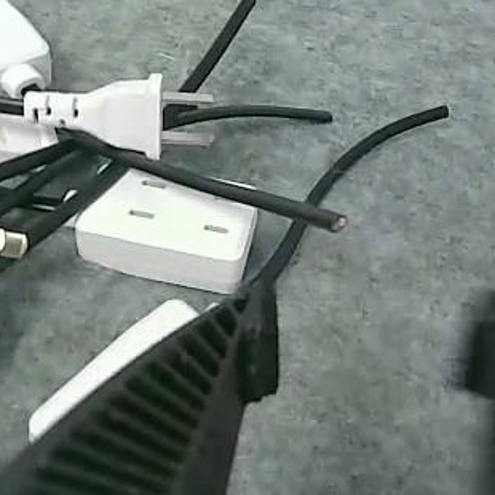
For my lab report, what is the width of the corded white block near (157, 229) (cm)? Roughly 2.8 centimeters.
Quick question, how long is the corded white block near (157, 229) (cm)? Roughly 4.7 centimeters.
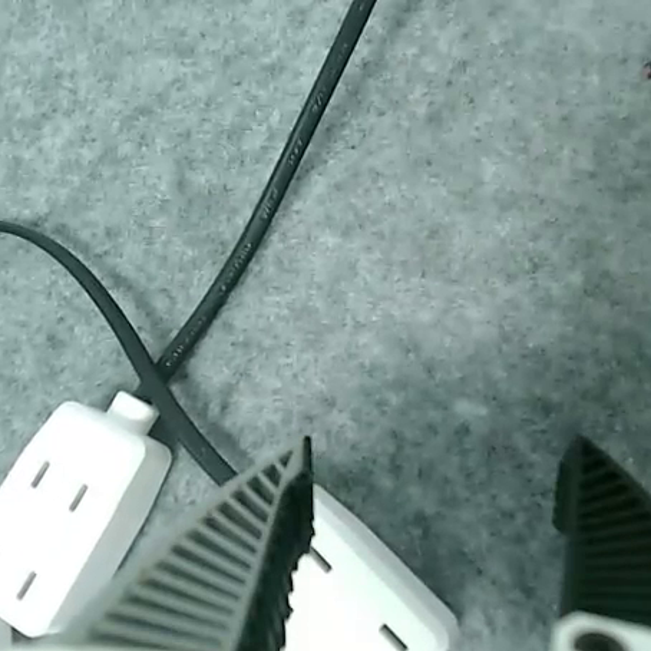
For my lab report, what is the width of the plug near (55, 534) (cm)? Roughly 3.3 centimeters.
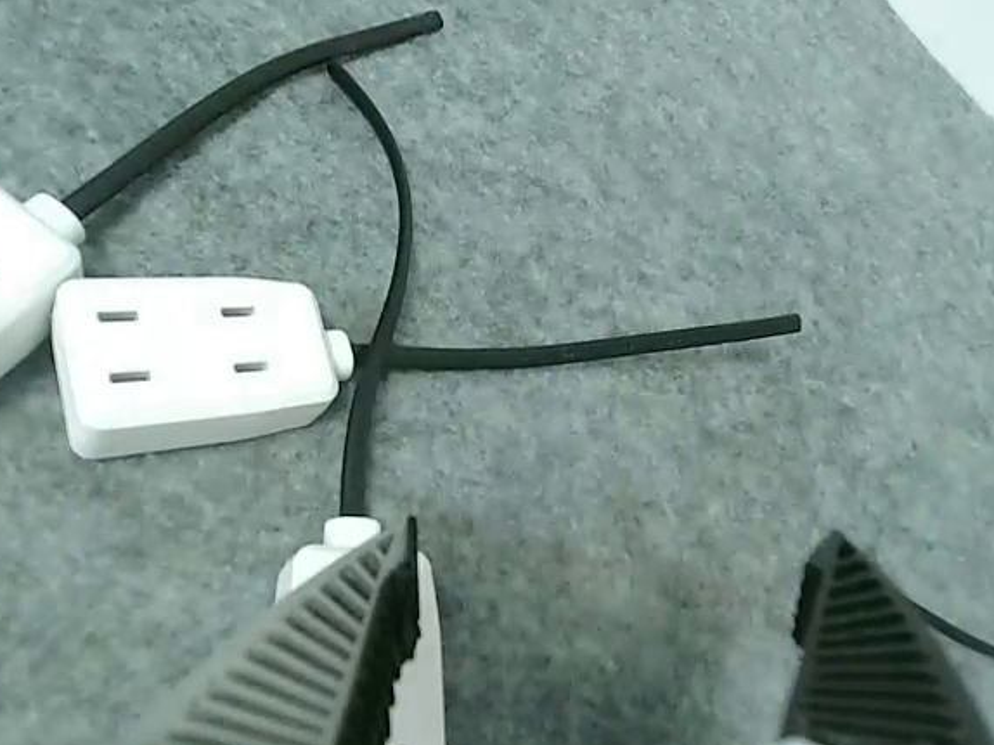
For my lab report, what is the width of the white socket block near (172, 364) (cm)? Roughly 3.2 centimeters.
